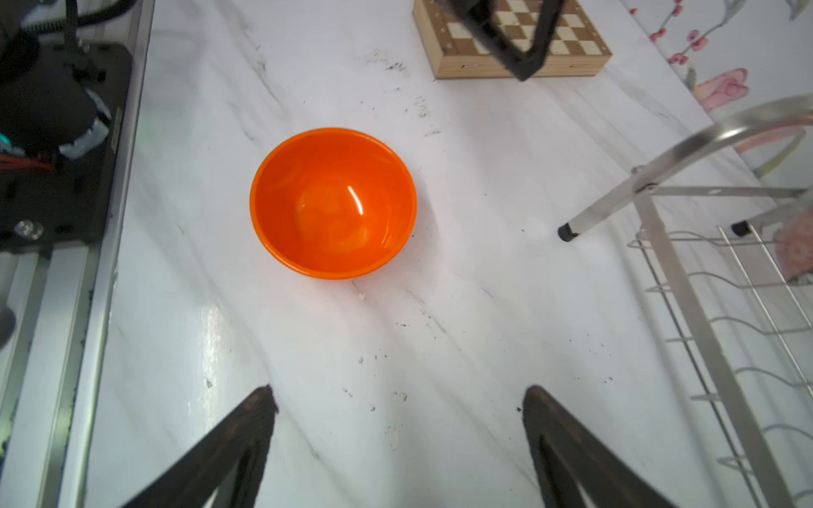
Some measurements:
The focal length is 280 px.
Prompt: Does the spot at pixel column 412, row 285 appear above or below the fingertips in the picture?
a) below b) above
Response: b)

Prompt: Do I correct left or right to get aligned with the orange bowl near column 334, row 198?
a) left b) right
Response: a)

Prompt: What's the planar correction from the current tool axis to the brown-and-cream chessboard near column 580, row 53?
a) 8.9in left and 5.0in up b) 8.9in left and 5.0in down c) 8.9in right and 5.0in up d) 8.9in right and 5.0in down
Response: c)

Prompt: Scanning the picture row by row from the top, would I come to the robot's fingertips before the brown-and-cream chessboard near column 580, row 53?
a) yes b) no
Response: b)

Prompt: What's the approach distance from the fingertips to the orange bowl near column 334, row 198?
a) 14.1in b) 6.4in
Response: b)

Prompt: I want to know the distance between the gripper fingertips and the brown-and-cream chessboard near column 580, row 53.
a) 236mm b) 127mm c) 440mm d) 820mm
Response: c)

